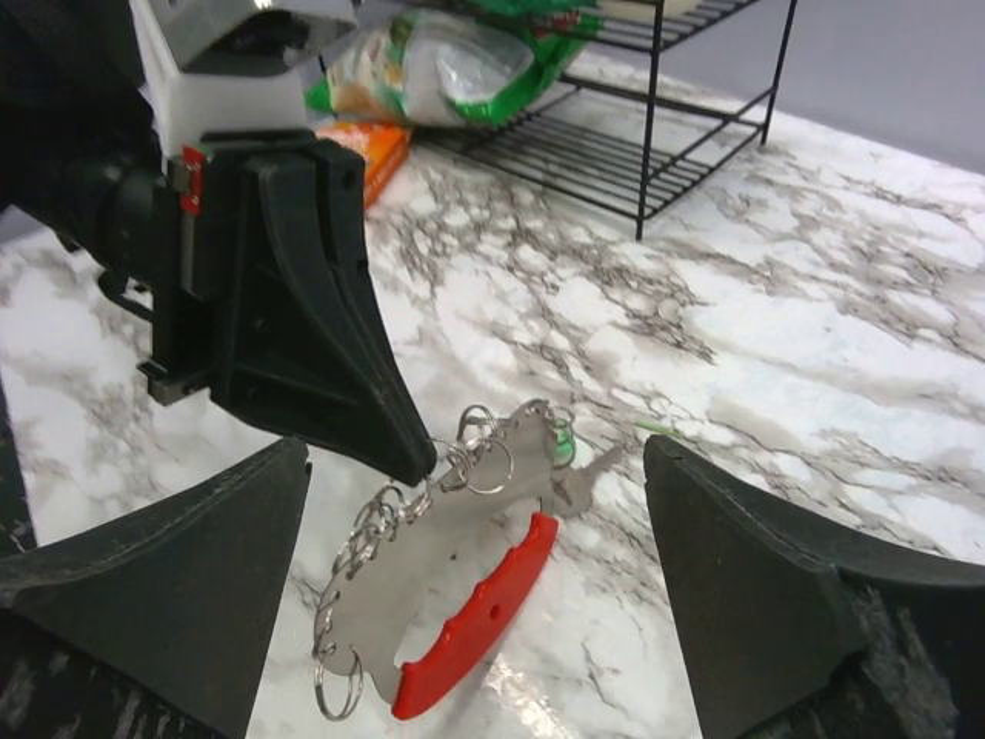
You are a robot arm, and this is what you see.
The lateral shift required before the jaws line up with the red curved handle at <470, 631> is 0.005 metres to the left.
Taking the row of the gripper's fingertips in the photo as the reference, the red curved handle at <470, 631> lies below it.
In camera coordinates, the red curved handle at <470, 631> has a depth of 0.243 metres.
